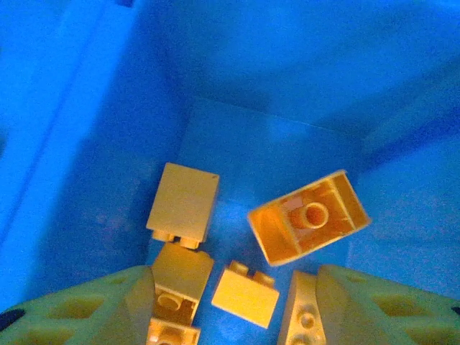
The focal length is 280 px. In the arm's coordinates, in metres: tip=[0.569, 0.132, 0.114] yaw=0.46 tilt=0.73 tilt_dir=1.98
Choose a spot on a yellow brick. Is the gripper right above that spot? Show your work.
Yellow brick: at (182, 206)
Spot straight below the gripper: (230, 270)
Error right in the picture ≈ -0.026 m
Error up in the picture ≈ 0.033 m
Picture right, in the arm's axes = (cos(yaw), sin(yaw)) = (cos(0.46), sin(0.46)) = (0.896, 0.444)
Picture up, in the arm's axes = (-sin(yaw), cos(yaw)) = (-0.444, 0.896)
Move = error right × picture right + error up × picture up = -0.026 × (0.896, 0.444) + 0.033 × (-0.444, 0.896) = (-0.038, 0.018) m
Goal = tip + move = (0.569, 0.132) + (-0.038, 0.018) = (0.531, 0.150) m
Length of the move = √((-0.038)² + 0.018²) = 0.042 m
Lined up (within 0.02 m)? 0.042 ≥ 0.02, so no
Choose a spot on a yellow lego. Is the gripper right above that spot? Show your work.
Yellow lego: at (248, 297)
Spot straight below the gripper: (230, 270)
Error right in the picture ≈ 0.009 m
Error up in the picture ≈ -0.014 m
Picture right, in the arm's axes = (cos(yaw), sin(yaw)) = (cos(0.46), sin(0.46)) = (0.896, 0.444)
Picture up, in the arm's axes = (-sin(yaw), cos(yaw)) = (-0.444, 0.896)
Move = error right × picture right + error up × picture up = 0.009 × (0.896, 0.444) + (-0.014) × (-0.444, 0.896) = (0.014, -0.009) m
Goal = tip + move = (0.569, 0.132) + (0.014, -0.009) = (0.583, 0.123) m
Length of the move = √(0.014² + (-0.009)²) = 0.017 m
Lined up (within 0.02 m)? 0.017 < 0.02, so yes
